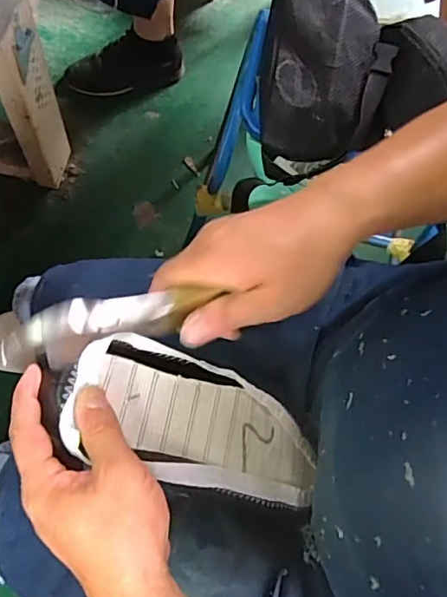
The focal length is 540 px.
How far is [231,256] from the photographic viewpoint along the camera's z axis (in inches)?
12.18

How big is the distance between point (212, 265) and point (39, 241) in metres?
0.89

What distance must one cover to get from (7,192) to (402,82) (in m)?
0.79

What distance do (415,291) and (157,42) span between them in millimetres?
935

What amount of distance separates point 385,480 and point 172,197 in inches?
35.65

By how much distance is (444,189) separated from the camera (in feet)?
1.16

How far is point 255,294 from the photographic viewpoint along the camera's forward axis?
31.7 centimetres

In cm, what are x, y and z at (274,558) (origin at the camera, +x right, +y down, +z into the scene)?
(3.7, 19.4, 42.4)

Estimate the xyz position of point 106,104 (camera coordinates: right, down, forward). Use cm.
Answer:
(-27.2, -44.9, 119.7)

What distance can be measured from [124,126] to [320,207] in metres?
0.96

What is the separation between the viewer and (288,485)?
1.402 ft

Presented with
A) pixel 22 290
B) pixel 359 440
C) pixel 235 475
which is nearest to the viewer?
pixel 359 440

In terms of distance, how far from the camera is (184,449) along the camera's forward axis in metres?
0.38

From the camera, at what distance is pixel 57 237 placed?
111.7 centimetres

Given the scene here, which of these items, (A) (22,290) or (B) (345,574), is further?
(A) (22,290)

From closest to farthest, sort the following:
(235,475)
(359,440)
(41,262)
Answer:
(359,440) < (235,475) < (41,262)

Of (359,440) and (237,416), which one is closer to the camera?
(359,440)

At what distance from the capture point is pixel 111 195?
3.719ft

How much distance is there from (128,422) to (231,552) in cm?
14.9

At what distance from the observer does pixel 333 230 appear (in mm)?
320

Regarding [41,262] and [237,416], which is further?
[41,262]

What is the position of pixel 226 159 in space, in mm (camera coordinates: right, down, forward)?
(3, -204, 769)

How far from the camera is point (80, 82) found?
3.852 ft
